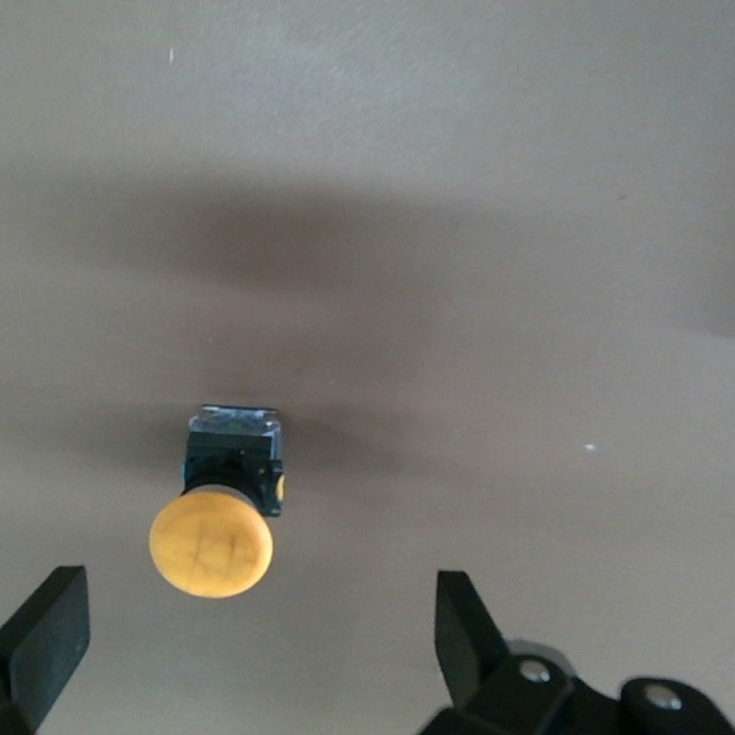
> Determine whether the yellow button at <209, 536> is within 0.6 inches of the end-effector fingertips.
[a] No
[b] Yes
a
